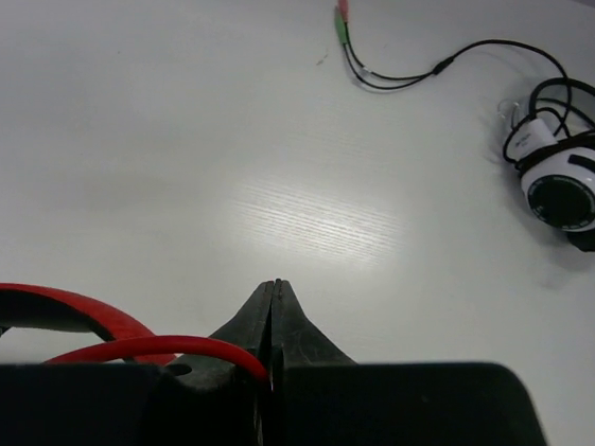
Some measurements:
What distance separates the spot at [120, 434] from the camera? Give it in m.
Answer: 0.029 metres
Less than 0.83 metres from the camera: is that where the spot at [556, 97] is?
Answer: yep
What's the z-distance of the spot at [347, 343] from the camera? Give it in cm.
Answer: 41.3 centimetres
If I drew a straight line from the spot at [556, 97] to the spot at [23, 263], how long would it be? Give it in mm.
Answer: 590 millimetres
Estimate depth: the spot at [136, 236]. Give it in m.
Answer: 0.397 metres
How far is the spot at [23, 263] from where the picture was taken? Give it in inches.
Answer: 14.7 inches
